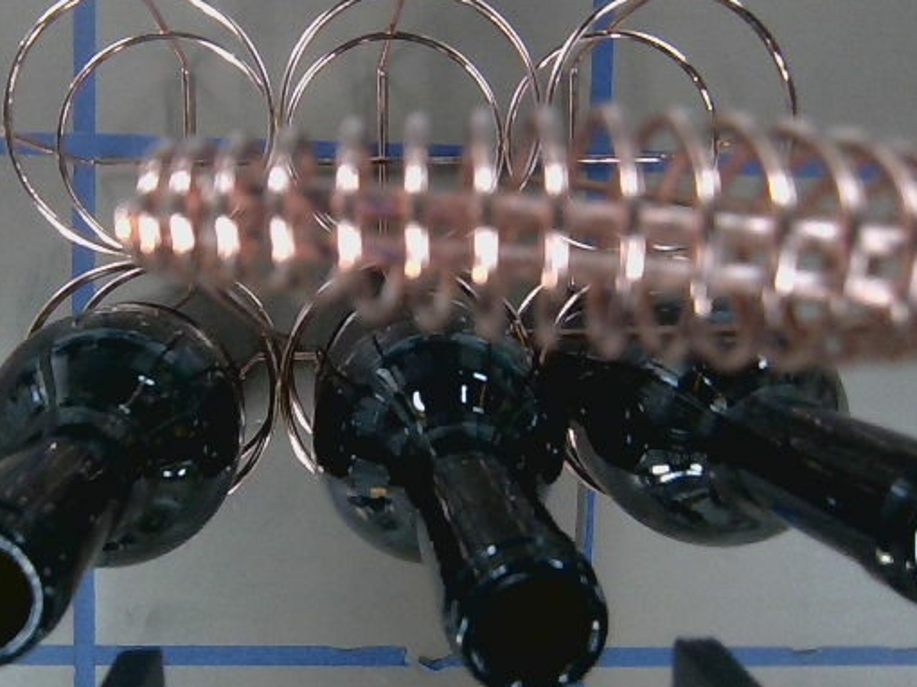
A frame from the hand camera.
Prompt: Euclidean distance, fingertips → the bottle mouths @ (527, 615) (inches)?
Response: 1.1

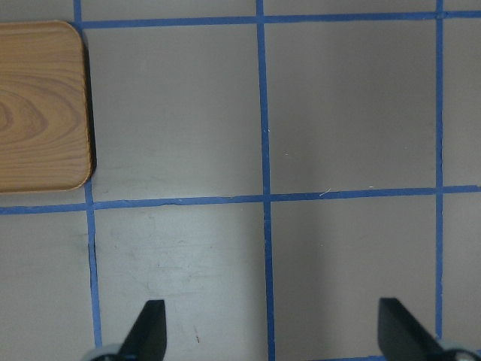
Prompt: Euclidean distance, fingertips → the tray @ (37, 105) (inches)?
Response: 17.5

